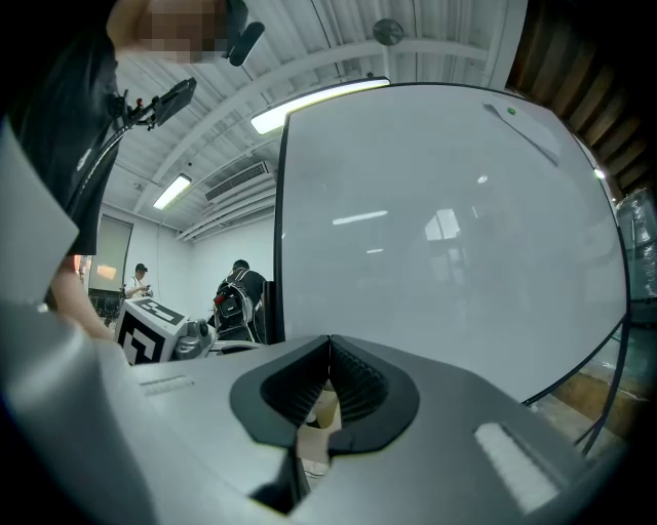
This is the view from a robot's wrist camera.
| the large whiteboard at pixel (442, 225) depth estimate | 0.233 m. |
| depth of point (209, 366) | 0.049 m. |
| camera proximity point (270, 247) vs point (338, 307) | Point (338, 307). |
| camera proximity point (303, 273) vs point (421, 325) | Point (421, 325). |
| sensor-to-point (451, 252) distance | 0.223 m. |
